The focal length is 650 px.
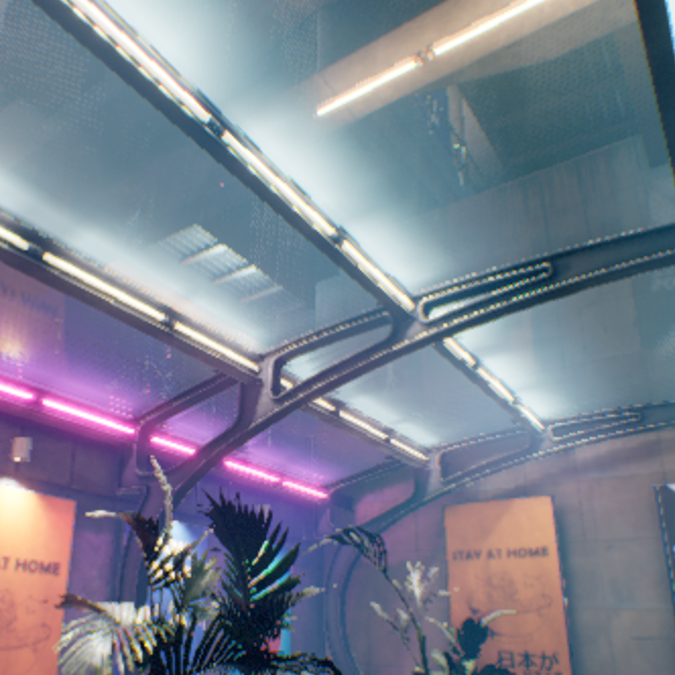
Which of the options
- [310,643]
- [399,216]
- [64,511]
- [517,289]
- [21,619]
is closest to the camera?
[517,289]

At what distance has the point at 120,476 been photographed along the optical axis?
12.1 m

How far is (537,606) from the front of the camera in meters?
15.0

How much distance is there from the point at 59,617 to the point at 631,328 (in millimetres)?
14769

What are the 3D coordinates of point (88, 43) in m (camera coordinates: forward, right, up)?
(5.43, -2.05, 2.35)

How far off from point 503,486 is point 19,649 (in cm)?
1226

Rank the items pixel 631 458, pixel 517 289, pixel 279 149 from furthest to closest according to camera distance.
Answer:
pixel 631 458 → pixel 279 149 → pixel 517 289

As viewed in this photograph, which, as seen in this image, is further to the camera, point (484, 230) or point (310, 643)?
point (484, 230)

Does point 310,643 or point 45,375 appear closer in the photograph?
point 45,375

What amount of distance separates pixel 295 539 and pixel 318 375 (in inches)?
359

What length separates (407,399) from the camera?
19.7 meters

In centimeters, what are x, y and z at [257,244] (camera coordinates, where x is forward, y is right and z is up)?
(2092, -264, 278)

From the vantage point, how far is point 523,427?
635 inches

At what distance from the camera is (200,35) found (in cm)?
1355

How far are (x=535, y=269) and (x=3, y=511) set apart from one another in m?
9.25

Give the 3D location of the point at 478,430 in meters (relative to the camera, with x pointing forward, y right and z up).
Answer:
(18.26, 3.75, -2.65)

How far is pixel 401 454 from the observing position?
15.6 m

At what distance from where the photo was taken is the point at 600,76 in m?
18.0

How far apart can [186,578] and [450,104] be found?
27495 mm

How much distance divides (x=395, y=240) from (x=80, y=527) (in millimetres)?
14058

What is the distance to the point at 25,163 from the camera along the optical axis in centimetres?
1576

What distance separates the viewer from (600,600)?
50.0ft

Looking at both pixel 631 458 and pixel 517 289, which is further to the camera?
pixel 631 458
